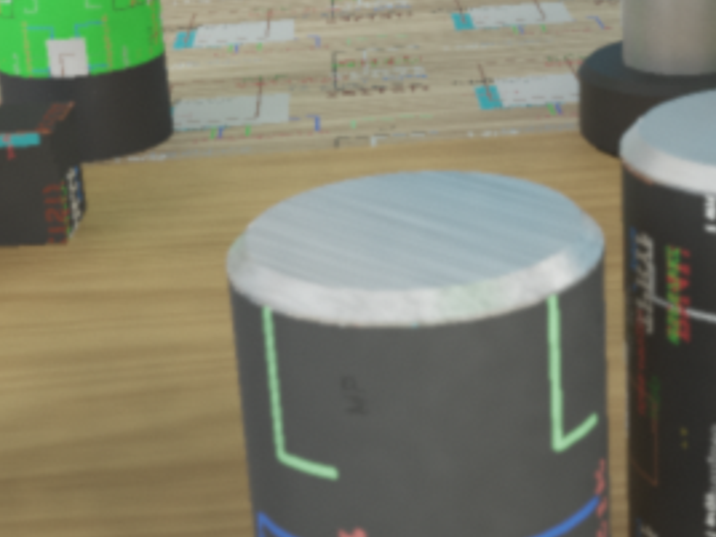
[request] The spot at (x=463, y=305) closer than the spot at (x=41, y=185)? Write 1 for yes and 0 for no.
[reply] 1
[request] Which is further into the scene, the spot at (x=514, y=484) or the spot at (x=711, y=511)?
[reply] spot at (x=711, y=511)
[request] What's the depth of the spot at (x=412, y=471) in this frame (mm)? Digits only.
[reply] 309
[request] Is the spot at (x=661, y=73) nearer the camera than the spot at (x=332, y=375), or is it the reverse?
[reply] spot at (x=332, y=375)
